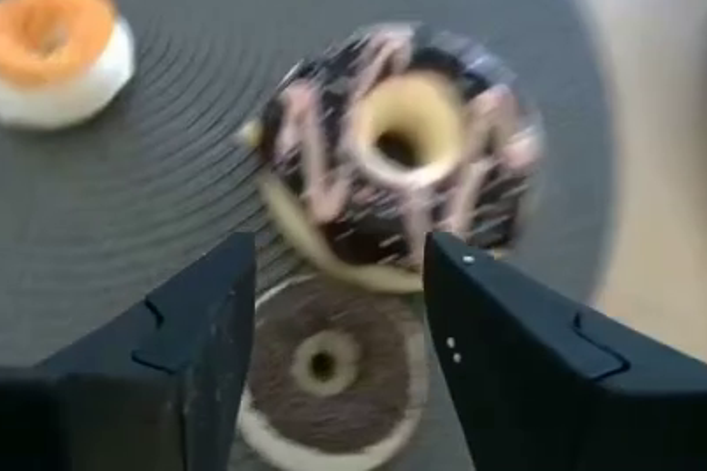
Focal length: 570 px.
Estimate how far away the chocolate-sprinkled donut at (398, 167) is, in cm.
16.5
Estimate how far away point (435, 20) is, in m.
0.22
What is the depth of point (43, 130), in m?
0.19
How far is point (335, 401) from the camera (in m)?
0.15
